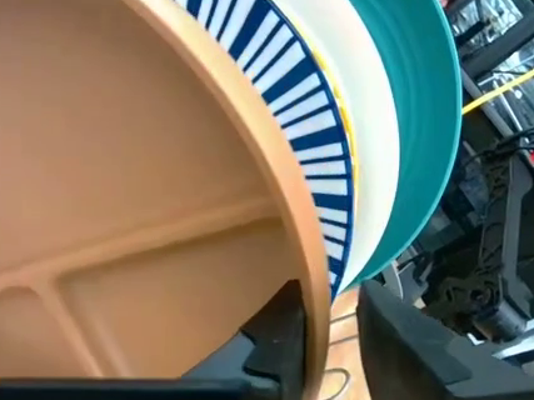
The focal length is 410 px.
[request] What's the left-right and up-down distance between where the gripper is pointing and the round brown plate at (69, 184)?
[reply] left by 0.071 m / up by 0.028 m
